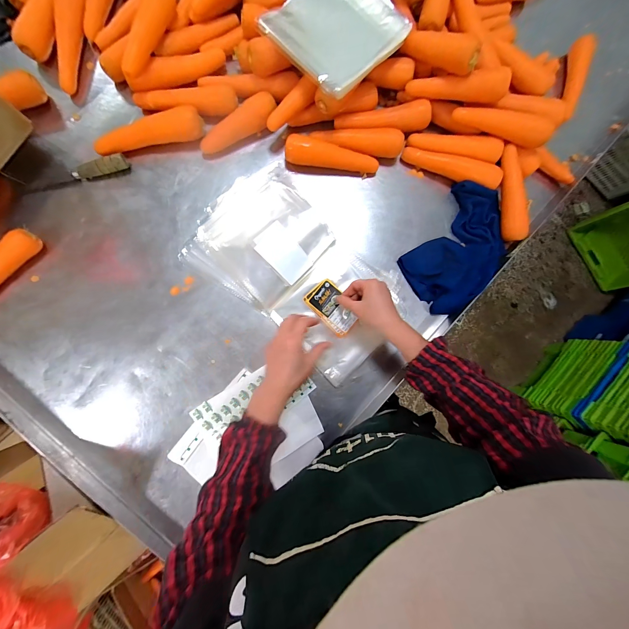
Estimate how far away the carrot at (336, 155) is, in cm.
54.3
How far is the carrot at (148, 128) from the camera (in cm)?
51.4
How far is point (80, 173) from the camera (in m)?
0.494
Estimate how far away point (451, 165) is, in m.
0.543
